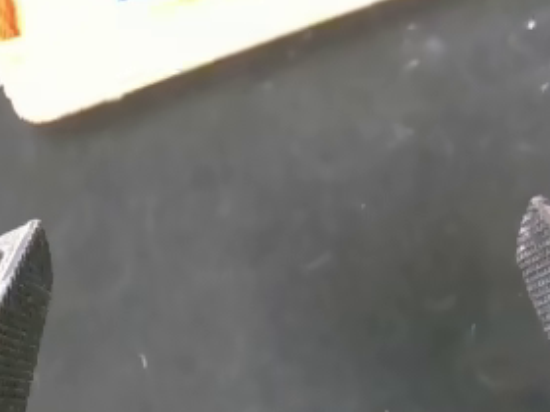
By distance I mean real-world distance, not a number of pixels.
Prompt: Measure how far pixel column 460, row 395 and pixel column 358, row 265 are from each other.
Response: 88 mm

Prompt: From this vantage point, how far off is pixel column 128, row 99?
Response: 448 mm

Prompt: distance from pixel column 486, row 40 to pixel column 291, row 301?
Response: 218 mm

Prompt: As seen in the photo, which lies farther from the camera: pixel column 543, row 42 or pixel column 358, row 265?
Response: pixel column 543, row 42

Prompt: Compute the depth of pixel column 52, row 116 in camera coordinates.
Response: 446 mm

